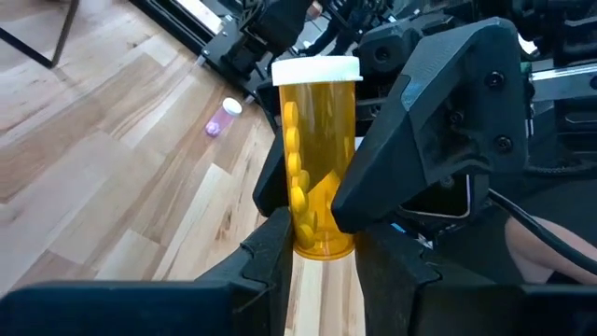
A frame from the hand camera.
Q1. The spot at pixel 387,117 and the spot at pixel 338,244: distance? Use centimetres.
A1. 4.4 centimeters

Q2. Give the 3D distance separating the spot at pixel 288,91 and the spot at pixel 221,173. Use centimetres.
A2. 35.2 centimeters

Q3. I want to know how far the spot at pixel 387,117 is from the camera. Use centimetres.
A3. 9.6 centimeters

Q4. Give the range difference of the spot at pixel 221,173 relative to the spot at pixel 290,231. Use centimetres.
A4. 33.5 centimeters

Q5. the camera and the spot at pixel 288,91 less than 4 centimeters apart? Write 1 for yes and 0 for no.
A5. 0

